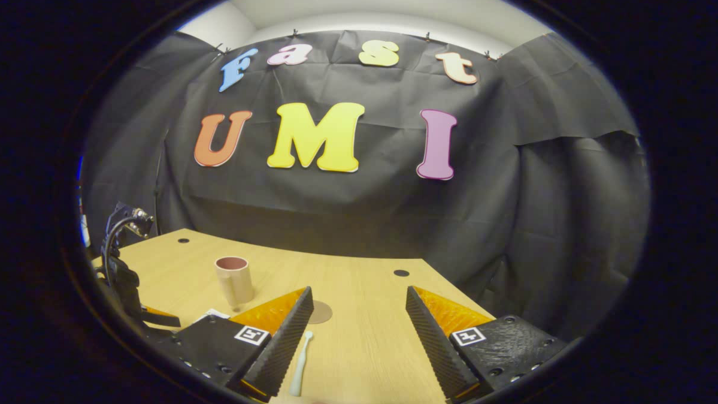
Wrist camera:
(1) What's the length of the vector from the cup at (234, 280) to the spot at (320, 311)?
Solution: 7.9 inches
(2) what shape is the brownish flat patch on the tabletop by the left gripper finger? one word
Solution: Round
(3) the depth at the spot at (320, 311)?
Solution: 14.1 inches
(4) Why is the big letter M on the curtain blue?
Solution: The M isn't blue, it's yellow.
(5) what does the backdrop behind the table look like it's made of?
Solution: It looks like black fabric.
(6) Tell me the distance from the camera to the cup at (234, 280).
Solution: 11.7 inches
